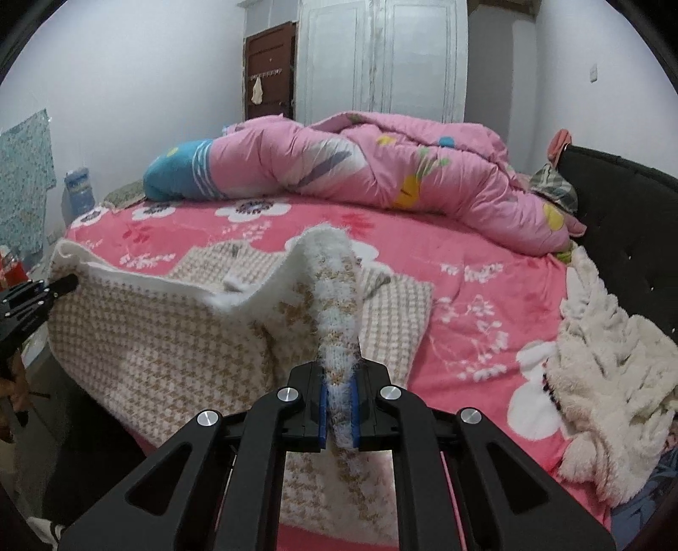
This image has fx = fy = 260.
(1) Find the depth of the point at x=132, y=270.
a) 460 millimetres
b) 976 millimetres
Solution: a)
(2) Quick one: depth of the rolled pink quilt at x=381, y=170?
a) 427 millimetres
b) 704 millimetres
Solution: b)
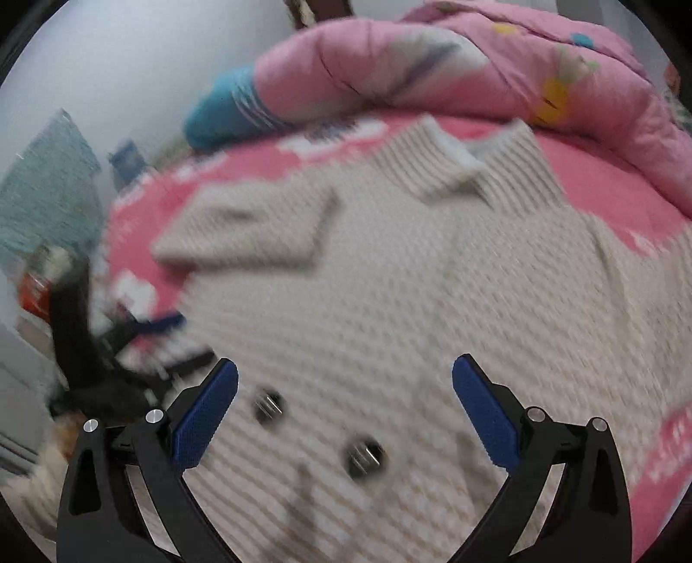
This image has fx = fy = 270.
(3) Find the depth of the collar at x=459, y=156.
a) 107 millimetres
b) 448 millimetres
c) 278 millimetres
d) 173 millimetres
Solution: c)
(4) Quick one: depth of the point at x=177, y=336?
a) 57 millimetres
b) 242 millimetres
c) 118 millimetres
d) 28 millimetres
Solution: b)
